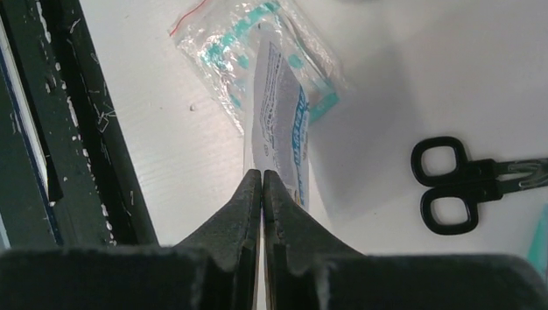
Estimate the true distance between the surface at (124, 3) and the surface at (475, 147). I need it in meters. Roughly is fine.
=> Best guess: 0.28 meters.
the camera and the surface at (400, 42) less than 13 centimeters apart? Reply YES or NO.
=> NO.
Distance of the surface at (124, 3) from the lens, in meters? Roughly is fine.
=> Close to 0.30 meters.
